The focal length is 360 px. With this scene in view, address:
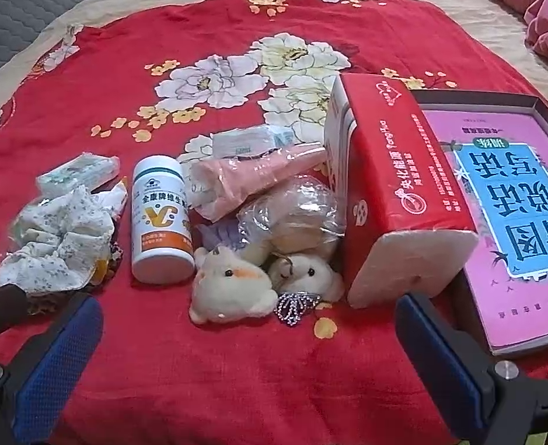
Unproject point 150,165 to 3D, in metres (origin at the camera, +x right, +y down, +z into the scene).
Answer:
(-0.109, -0.050, 0.301)

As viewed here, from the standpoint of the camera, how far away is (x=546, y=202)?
0.291 m

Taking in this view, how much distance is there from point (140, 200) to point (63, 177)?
98 millimetres

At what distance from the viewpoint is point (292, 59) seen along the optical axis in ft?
1.617

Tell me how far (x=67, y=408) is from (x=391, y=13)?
776mm

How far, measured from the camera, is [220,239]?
0.893 feet

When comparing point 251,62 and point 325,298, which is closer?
point 325,298

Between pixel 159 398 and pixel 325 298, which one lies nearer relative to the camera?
pixel 159 398

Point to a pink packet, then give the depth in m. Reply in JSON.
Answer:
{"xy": [255, 175], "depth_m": 0.253}

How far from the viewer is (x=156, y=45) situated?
564 mm

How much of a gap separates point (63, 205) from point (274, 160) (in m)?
0.172

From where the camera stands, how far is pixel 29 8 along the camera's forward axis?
73.9 centimetres

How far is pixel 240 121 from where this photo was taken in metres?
0.393

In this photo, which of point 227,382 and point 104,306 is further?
point 104,306

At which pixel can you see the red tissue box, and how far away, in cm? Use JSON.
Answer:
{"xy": [395, 193], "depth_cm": 20.9}

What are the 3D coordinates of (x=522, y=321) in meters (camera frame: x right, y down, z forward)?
(0.195, 0.081, 0.224)

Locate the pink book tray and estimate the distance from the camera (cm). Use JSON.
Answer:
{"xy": [543, 294], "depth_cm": 23.3}

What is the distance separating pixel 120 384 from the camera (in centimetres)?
21.2

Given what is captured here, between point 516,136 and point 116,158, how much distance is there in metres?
0.465

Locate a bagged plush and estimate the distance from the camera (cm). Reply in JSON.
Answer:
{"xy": [296, 219], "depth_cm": 24.0}

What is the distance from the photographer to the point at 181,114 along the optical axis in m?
0.418
